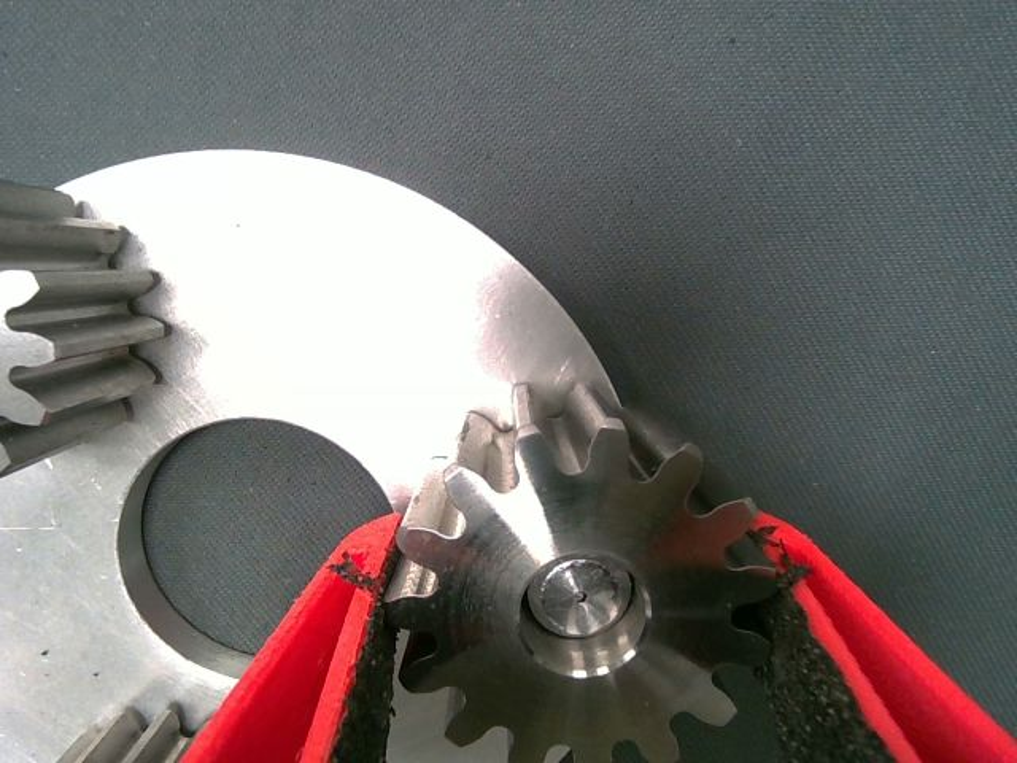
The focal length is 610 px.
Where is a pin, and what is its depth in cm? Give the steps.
Pixel: (580, 596)
Edges: (533, 619), (628, 575)
Apparent size = sqrt((628 - 533)**2 + (619 - 575)**2) = 105 px
Physical size ~ 1.3 cm
Distance from the camera = focal length * physical size / apparent size = 610 * 1.3 / 105 = 7.6 cm
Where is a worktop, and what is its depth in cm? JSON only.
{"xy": [763, 191], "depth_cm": 10.9}
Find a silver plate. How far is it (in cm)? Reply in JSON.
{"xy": [318, 286], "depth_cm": 10.0}
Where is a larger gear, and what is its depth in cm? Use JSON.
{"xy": [509, 533], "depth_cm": 7.3}
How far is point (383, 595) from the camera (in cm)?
7.6
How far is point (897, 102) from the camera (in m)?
0.107
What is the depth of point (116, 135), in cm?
10.1
